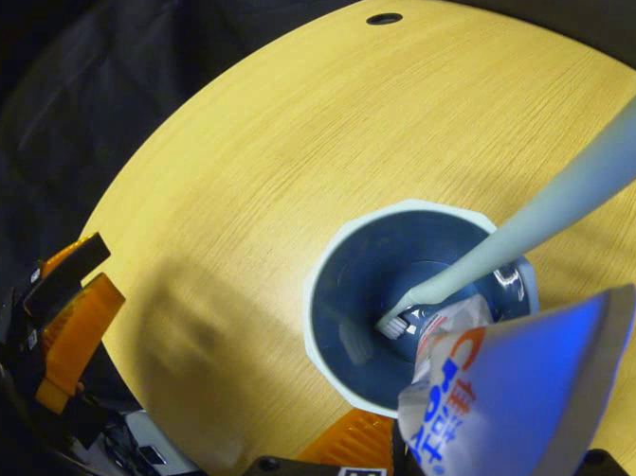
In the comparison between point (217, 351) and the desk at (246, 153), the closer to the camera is point (217, 351).
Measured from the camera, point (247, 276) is 234 millimetres away.
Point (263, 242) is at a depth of 238 millimetres.
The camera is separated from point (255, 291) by 228 millimetres.
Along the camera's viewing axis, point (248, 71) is 337 millimetres out.
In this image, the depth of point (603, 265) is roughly 133 millimetres.
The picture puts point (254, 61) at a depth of 342 millimetres.
